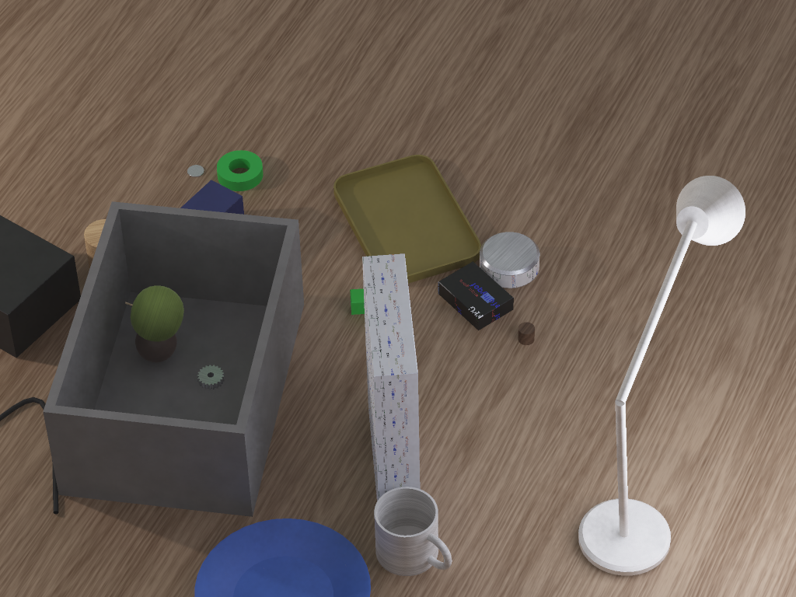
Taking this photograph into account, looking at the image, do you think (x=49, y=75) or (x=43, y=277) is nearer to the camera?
(x=43, y=277)

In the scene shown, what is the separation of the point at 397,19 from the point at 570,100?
32.6 centimetres

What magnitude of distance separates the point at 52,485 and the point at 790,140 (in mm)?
1225

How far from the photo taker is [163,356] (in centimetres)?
337.5

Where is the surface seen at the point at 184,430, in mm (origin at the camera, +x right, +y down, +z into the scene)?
(-269, 166, 3111)

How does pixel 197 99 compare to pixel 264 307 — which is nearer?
pixel 264 307

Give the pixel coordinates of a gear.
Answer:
(212, 373)

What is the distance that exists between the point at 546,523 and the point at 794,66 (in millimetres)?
971

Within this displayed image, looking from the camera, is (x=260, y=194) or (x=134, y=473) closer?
(x=134, y=473)

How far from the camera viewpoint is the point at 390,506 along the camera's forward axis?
10.380 ft

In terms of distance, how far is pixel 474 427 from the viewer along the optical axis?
10.890 ft

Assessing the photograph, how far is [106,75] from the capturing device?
12.498ft

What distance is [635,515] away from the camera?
3.190 m

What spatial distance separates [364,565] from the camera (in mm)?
3140

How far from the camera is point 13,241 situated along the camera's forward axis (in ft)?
11.305

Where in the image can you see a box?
(476, 295)

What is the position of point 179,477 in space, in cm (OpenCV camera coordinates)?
(-28.1, 23.1, 318.5)

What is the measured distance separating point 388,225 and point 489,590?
2.171 ft

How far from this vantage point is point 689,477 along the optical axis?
3254 mm
